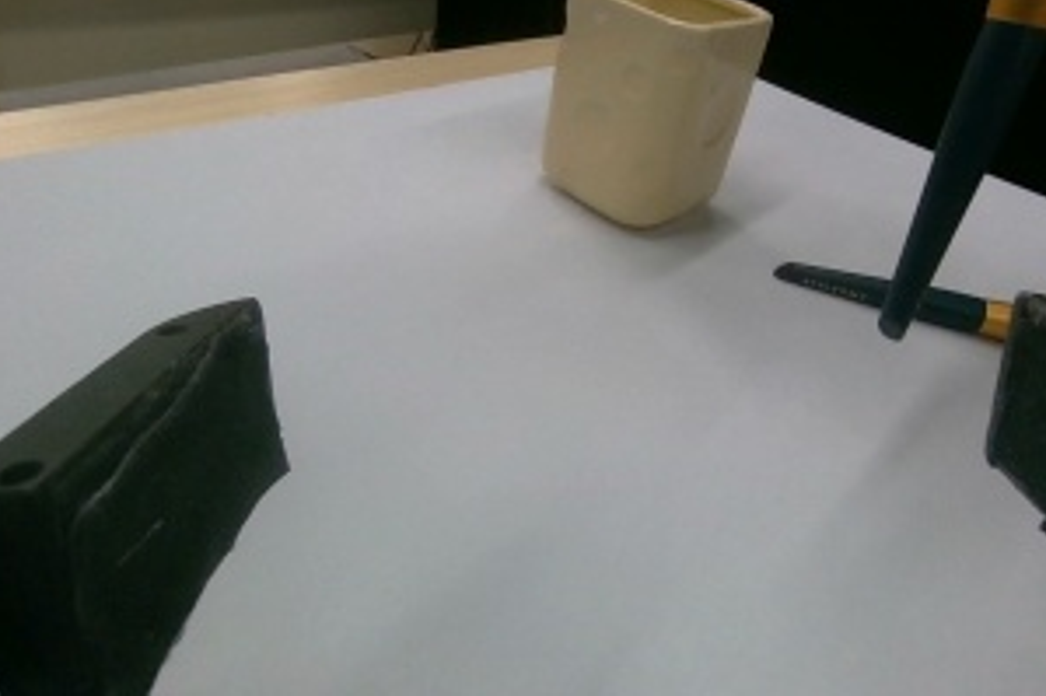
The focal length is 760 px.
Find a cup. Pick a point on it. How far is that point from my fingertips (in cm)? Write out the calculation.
Where the fingertips would meet: at (621, 327), depth ≈ 11.4 cm
Cup: at (662, 40), depth ≈ 33.3 cm
Ahead = object depth - fingertip depth = 33.3 - 11.4 = 21.9 cm
Right of the fingertips ≈ 3.7 cm
Down from the fingertips ≈ -11.1 cm
Total distance = √(ahead² + right² + down²) = √(21.9² + 3.7² + (-11.1)²) = 24.8 cm
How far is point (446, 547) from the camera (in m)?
0.220
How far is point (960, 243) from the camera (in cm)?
44.7
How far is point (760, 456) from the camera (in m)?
0.273
